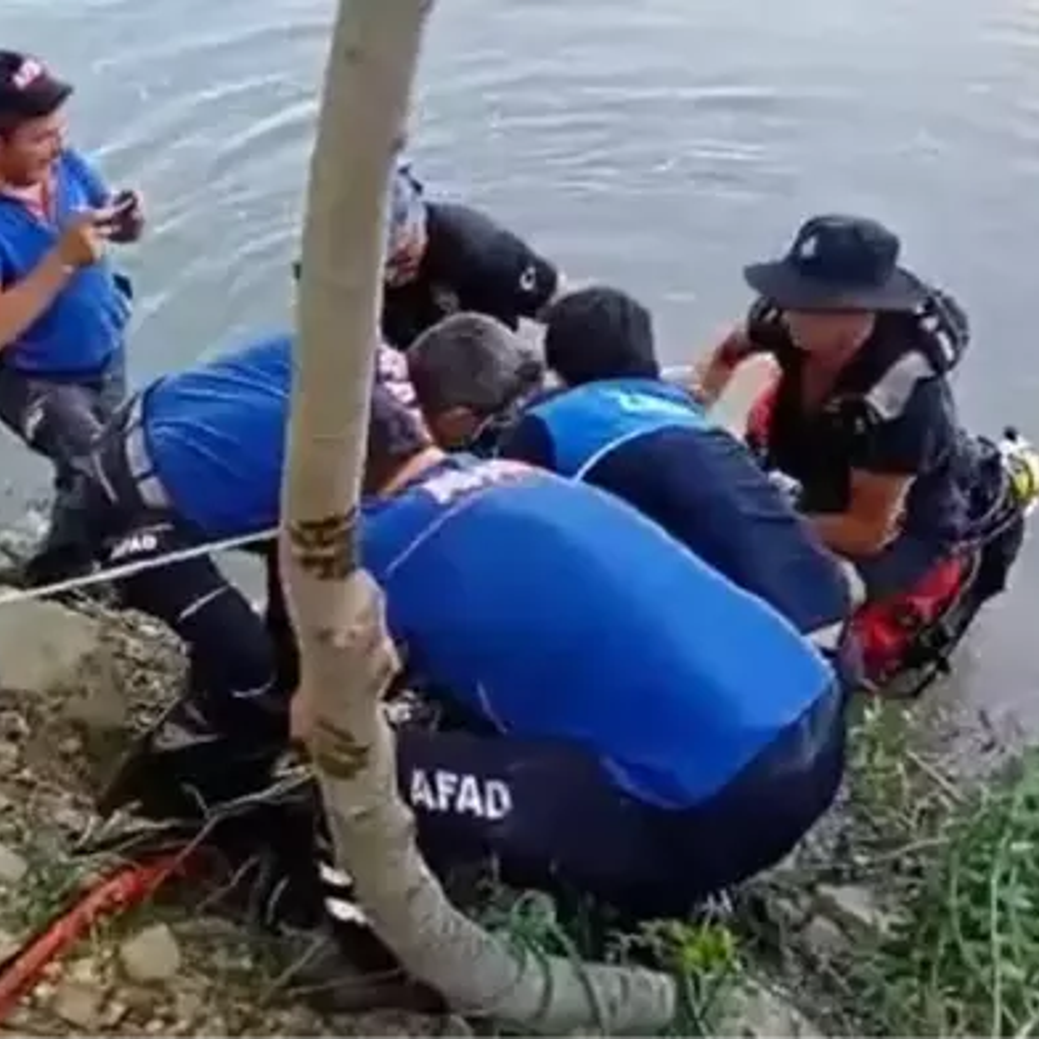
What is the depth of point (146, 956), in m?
3.77
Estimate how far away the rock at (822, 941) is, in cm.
420.7
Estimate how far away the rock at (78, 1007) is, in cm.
364.5
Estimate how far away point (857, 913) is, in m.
4.25
